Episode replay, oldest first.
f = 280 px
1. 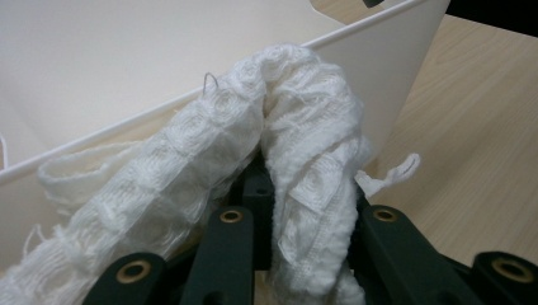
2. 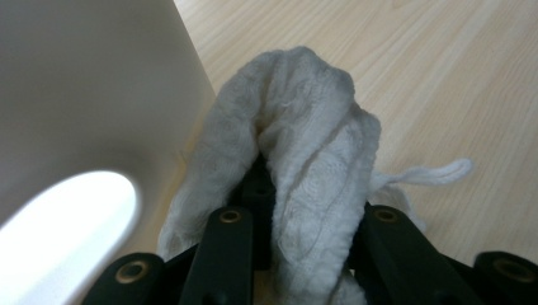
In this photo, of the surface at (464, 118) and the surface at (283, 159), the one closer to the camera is the surface at (283, 159).
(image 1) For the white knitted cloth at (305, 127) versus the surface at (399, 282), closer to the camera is the surface at (399, 282).
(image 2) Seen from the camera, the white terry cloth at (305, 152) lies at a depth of 7.8 centimeters.
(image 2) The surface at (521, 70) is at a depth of 17.2 centimeters.
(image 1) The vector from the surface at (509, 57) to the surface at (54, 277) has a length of 44.8 centimeters.
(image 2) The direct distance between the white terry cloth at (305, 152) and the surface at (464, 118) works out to 13.7 centimeters.
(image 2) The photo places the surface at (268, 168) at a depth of 8.8 centimeters.
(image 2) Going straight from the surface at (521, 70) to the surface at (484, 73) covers 2.0 centimeters.
